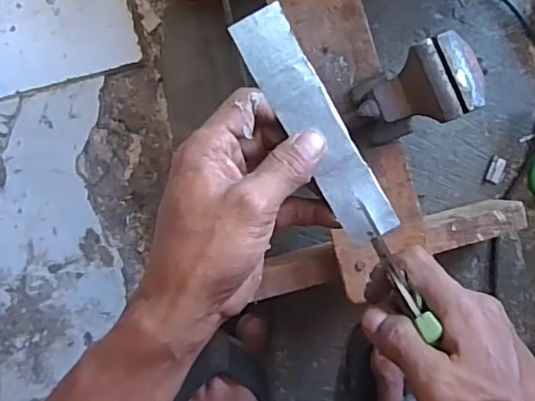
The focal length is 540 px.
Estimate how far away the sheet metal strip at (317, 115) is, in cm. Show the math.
Edges: (255, 12), (380, 235)
True span ≈ 15.0 cm
Apparent span = sqrt((380 - 255)^2 + (235 - 12)^2) = 256 px
Depth = focal length * true span / apparent span = 540 * 15.0 / 256 = 31.6 cm
